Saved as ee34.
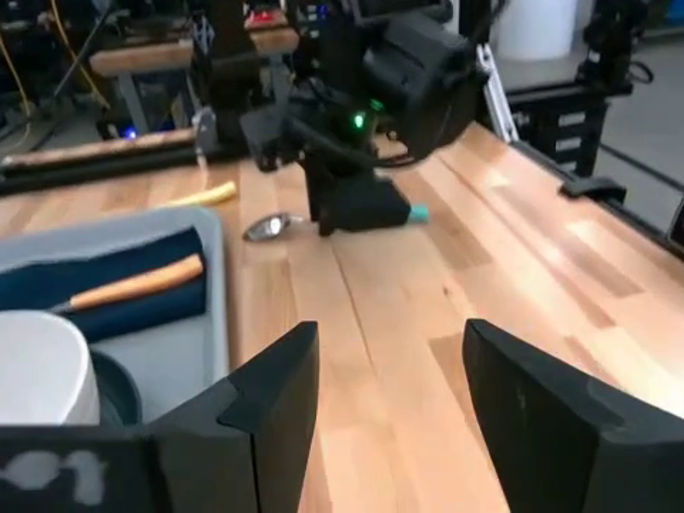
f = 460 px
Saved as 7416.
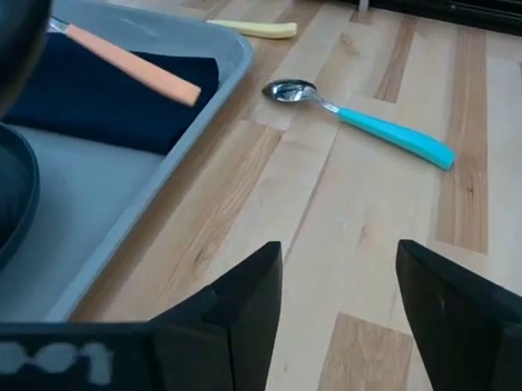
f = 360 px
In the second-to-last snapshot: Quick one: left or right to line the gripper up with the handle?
Left.
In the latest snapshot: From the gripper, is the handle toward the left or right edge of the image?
Right.
